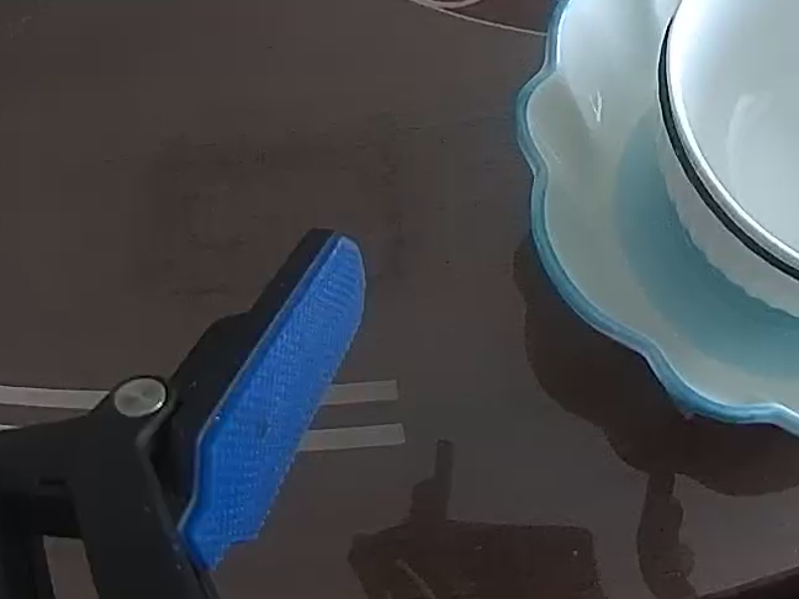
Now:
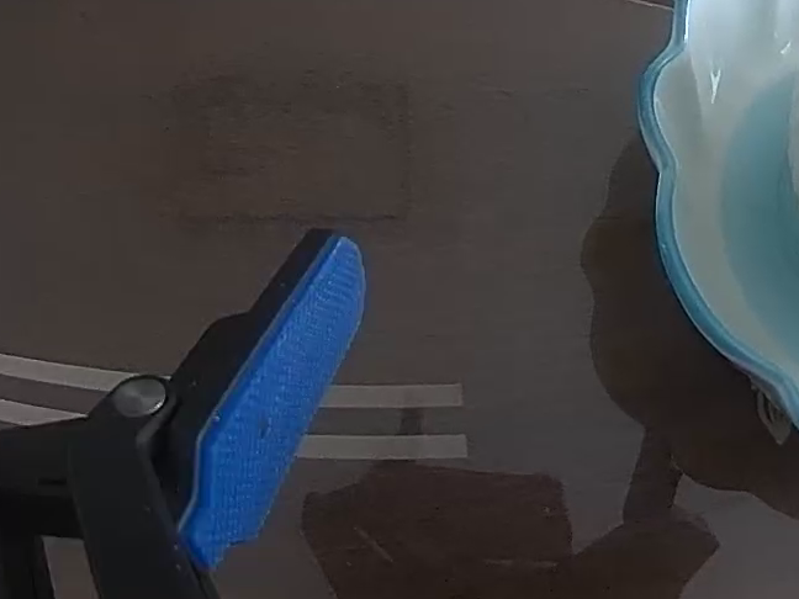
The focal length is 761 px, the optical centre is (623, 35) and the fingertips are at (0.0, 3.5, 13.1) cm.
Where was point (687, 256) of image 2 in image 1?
[565, 258]
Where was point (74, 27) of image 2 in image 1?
[51, 100]
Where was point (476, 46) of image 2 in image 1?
[397, 87]
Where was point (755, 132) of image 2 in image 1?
[643, 143]
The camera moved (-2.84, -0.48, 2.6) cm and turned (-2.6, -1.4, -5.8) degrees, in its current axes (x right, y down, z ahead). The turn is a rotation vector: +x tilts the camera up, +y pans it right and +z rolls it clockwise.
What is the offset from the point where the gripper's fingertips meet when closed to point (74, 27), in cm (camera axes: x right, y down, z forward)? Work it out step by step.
Match in image 1: (51, 100)
Lens distortion: too large to triangulate
Depth ≈ 20.9 cm
Right of the camera ≈ -18.6 cm
Down from the camera ≈ -0.3 cm
Offset = (right, down, depth) - fingertips = (-18.6, -0.3, 20.9) - (0.0, 3.5, 13.1) = (-18.6, -3.8, 7.8) cm
Would closing now pinch that exact spot? no
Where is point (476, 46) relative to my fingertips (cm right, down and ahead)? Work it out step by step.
Match in image 1: (397, 87)
Lens distortion: too large to triangulate
Depth ≈ 23.5 cm
Right of the camera = (x - centre x) · depth / focal length = (476 - 623) · 23.5 / 761 = -4.5 cm
Down from the camera = (y - centre y) · depth / focal length = (46 - 35) · 23.5 / 761 = 0.3 cm
Offset = (right, down, depth) - fingertips = (-4.5, 0.3, 23.5) - (0.0, 3.5, 13.1) = (-4.5, -3.2, 10.4) cm
Would closing now pinch that exact spot? no
